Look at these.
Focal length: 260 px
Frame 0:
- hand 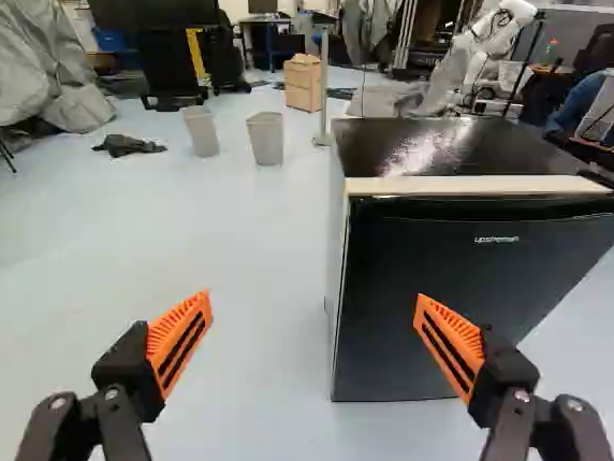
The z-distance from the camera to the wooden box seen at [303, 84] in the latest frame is three hundred fifty centimetres.
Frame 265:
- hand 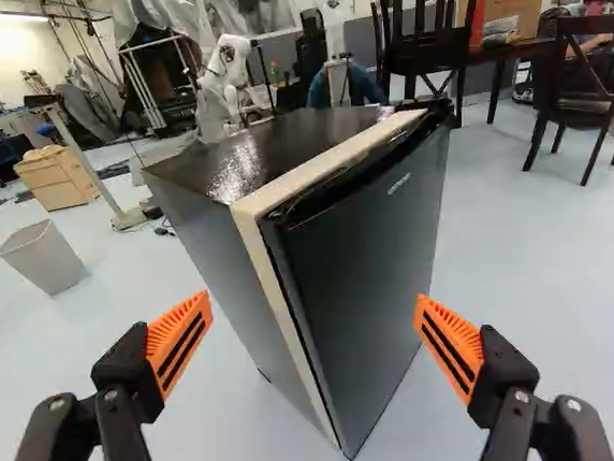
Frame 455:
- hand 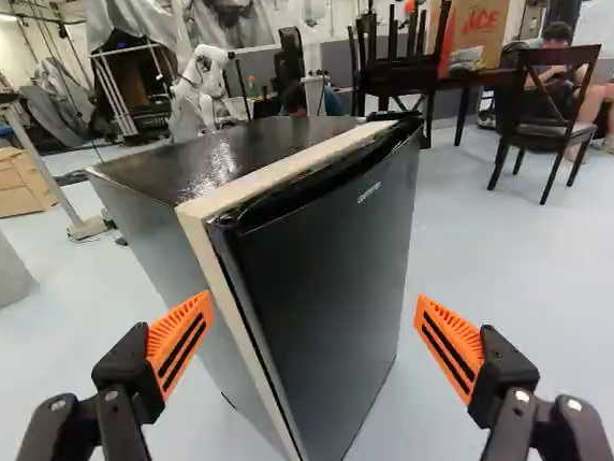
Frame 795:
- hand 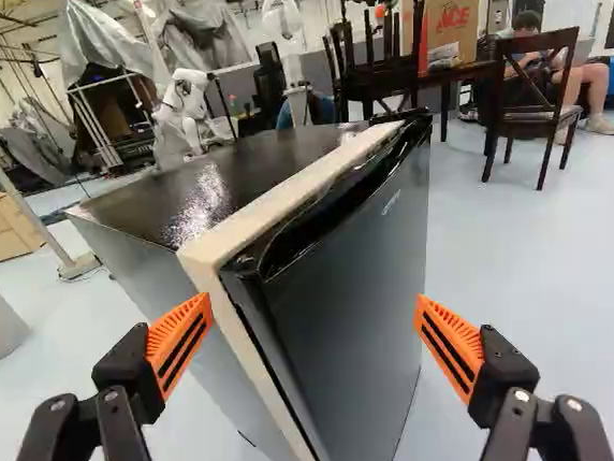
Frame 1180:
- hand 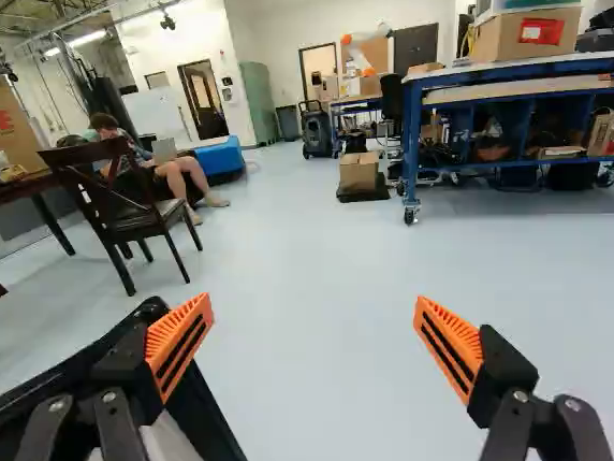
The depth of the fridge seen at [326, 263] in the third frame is thirty-four centimetres.
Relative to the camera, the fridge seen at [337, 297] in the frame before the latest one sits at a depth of twenty-five centimetres.
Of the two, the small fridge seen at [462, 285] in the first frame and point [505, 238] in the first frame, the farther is the small fridge seen at [462, 285] in the first frame.
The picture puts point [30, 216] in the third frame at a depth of two hundred sixty-seven centimetres.
